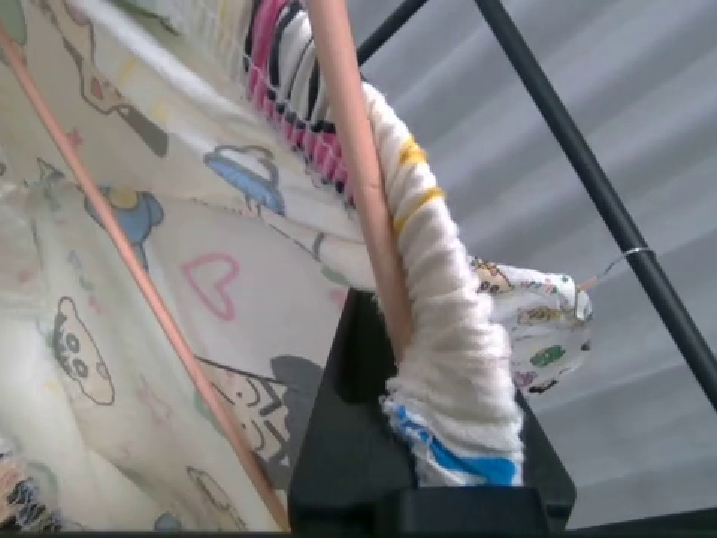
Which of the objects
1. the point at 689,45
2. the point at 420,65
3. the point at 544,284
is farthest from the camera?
the point at 420,65

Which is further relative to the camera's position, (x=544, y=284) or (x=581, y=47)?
(x=581, y=47)

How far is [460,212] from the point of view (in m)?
1.200

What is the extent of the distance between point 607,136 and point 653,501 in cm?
76.6

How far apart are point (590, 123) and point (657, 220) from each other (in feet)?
0.781

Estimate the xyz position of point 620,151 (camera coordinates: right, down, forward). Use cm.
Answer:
(52.8, -23.7, 96.6)

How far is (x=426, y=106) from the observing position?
4.004 ft

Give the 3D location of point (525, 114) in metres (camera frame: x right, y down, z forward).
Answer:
(0.371, -0.347, 1.075)

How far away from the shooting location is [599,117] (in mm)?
983

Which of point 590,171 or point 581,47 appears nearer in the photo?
point 590,171

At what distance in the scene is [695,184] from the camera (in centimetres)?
89.8

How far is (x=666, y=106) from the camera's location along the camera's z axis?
91.1cm

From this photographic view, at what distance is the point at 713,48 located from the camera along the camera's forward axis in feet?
2.823

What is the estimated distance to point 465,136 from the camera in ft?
3.854

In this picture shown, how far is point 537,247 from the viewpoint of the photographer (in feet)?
3.618

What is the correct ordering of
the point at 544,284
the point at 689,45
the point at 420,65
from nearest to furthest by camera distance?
the point at 544,284
the point at 689,45
the point at 420,65

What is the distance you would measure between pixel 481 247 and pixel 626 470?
577 mm

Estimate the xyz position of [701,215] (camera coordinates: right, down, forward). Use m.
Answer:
(0.644, -0.100, 0.897)

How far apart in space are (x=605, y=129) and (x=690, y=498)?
76.4cm

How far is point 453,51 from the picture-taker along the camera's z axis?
1153 mm

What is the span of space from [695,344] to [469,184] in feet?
2.542

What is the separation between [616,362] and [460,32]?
824 mm
